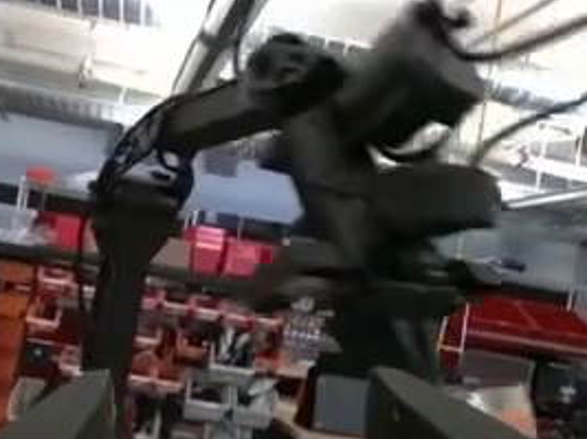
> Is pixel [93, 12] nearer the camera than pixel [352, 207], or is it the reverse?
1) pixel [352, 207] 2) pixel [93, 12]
1
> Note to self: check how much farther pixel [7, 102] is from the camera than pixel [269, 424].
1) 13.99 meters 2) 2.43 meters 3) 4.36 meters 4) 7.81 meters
2
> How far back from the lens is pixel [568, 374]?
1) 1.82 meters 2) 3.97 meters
2
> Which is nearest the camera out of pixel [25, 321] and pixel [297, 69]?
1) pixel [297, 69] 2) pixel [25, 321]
1
